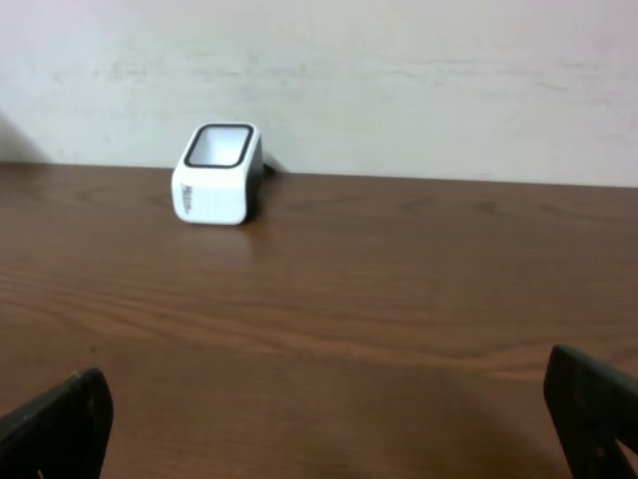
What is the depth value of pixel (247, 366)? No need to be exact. 32 cm
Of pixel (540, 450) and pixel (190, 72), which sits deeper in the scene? pixel (190, 72)
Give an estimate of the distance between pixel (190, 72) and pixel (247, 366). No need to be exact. 42 cm
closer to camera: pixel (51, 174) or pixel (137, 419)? pixel (137, 419)
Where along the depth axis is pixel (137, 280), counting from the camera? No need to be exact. 41 cm
